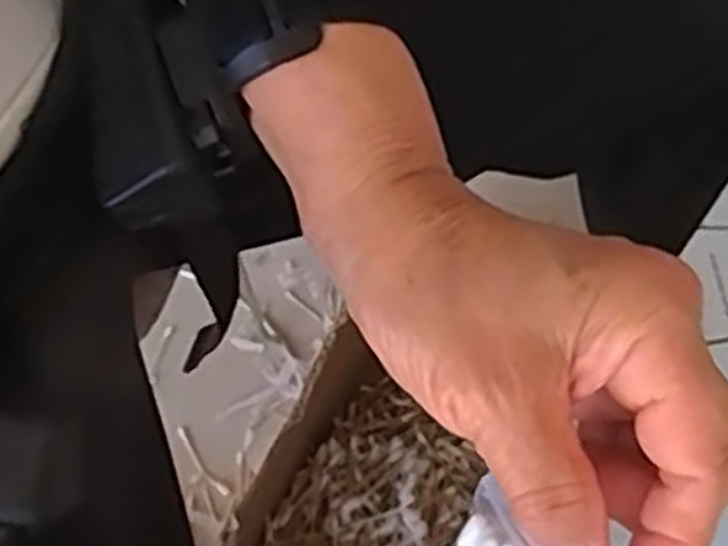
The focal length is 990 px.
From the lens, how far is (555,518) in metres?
0.223

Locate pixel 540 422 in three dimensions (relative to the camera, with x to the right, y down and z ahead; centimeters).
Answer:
(4.1, 3.4, 22.2)

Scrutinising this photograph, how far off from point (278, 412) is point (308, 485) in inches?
4.34

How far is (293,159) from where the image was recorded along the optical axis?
264mm

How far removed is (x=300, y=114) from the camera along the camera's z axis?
0.259m

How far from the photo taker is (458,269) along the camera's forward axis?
23.2 cm

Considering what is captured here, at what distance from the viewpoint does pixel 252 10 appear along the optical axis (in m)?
0.262

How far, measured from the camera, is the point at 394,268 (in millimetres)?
236

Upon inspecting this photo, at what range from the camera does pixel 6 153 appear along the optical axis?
11.89 inches

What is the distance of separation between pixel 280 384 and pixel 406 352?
641 mm

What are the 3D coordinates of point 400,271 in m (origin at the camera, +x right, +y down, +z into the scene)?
(0.009, 0.000, 0.236)

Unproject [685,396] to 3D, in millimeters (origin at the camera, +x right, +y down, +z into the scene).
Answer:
(74, 28, 219)

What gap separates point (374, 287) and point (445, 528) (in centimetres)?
53.3

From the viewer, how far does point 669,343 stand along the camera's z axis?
8.60 inches

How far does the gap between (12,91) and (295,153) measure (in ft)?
0.298

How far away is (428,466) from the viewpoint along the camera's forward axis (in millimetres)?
758
